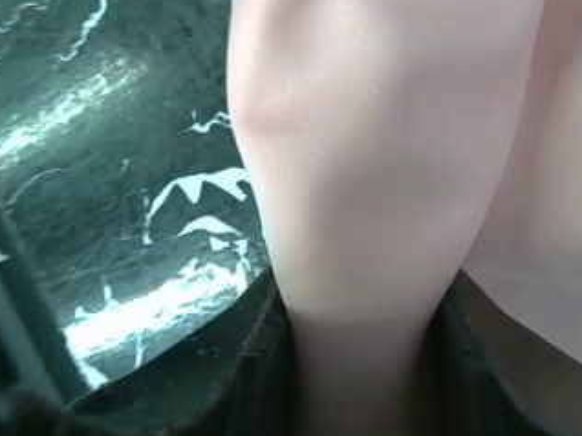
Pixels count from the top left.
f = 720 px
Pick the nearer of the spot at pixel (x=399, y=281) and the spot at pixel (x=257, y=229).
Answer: spot at pixel (x=399, y=281)
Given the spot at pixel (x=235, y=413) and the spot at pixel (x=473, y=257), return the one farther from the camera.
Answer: spot at pixel (x=473, y=257)
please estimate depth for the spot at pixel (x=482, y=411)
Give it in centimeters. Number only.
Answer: 7.6
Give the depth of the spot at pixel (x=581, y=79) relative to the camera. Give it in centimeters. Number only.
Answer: 12.5
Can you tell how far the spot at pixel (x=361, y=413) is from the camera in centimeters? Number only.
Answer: 11.8
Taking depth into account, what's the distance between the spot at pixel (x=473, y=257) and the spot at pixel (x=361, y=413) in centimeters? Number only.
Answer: 4.5
